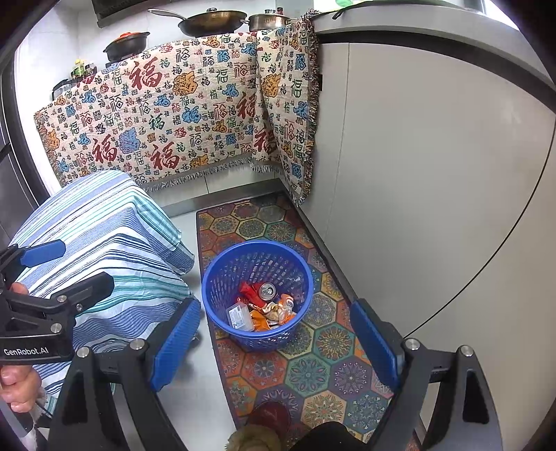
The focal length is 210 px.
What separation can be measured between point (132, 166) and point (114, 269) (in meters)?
0.605

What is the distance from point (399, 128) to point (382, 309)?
418 millimetres

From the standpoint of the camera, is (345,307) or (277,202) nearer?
(345,307)

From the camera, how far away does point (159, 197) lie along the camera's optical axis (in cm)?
82.8

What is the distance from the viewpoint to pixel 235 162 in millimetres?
841

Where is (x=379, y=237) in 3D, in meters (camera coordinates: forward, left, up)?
(0.426, -0.229, 0.004)

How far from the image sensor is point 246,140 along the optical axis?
78.6 cm

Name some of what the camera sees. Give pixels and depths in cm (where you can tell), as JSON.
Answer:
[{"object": "patterned blanket", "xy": [173, 115], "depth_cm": 60.3}, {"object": "small white box", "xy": [239, 315], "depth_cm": 54.7}, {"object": "mat", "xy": [309, 378], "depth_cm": 48.7}, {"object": "blue striped cloth", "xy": [101, 228], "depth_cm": 28.2}, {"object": "crushed can", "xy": [267, 290], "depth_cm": 60.7}, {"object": "blue mesh waste basket", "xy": [215, 277]}]

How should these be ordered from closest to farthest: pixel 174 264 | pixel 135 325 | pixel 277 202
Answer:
1. pixel 135 325
2. pixel 174 264
3. pixel 277 202

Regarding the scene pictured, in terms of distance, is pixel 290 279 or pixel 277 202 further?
pixel 277 202

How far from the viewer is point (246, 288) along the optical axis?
0.595 m

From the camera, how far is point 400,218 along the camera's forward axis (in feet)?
1.155

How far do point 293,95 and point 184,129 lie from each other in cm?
41.9

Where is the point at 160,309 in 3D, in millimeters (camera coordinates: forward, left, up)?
(374, 234, -145)

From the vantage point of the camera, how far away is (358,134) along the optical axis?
1.270 ft

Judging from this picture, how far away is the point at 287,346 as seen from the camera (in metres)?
0.555

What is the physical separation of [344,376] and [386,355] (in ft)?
1.823

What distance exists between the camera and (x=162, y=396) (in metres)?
0.422
